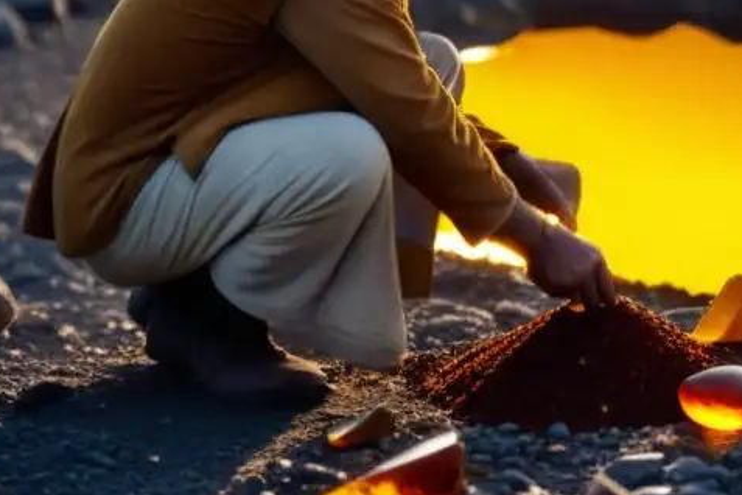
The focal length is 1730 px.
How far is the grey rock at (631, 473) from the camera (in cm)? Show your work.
Opposite edges: (606, 474), (665, 459)
Actual size ≈ 9.9 cm
Size in pixels = √((665 - 606)² + (474 - 459)²) = 61 px
Depth = focal length · actual size / size in pixels = 1730 · 9.9 / 61 = 280.8 cm
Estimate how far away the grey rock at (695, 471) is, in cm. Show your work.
Opposite edges: (664, 471), (724, 469)
Actual size ≈ 9.6 cm
Size in pixels = √((724 - 664)² + (471 - 469)²) = 60 px
Depth = focal length · actual size / size in pixels = 1730 · 9.6 / 60 = 276.8 cm
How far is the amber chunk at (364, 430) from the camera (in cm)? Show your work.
Opposite edges: (329, 446), (394, 413)
Actual size ≈ 12.4 cm
Size in pixels = √((394 - 329)² + (446 - 413)²) = 73 px
Depth = focal length · actual size / size in pixels = 1730 · 12.4 / 73 = 293.9 cm
